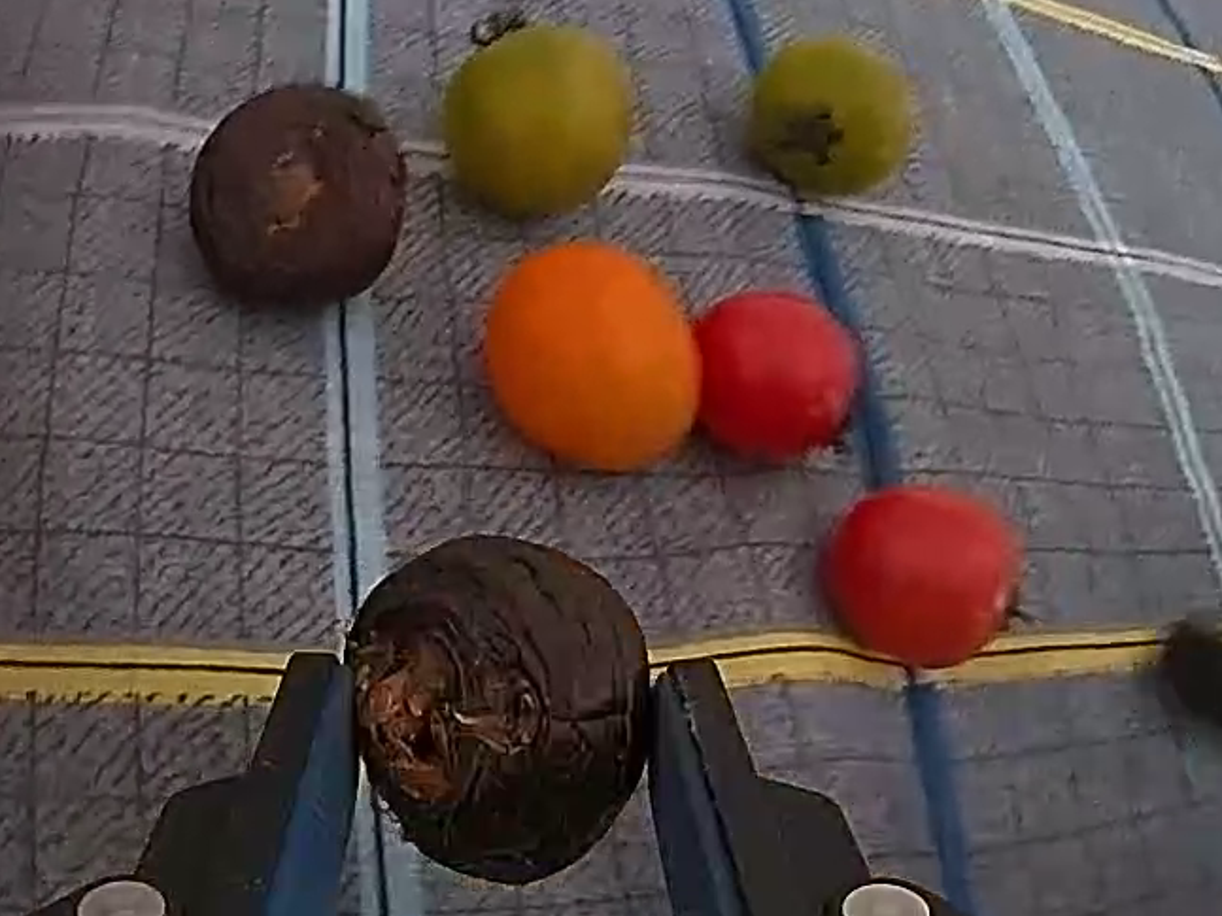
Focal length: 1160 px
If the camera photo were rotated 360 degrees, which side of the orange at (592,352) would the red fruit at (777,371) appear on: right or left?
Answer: Right.
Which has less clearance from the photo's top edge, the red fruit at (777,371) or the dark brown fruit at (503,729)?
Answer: The red fruit.
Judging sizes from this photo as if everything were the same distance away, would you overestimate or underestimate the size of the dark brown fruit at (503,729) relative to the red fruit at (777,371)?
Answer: Overestimate.
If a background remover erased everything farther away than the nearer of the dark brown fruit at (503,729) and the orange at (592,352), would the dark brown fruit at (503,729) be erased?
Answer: No.
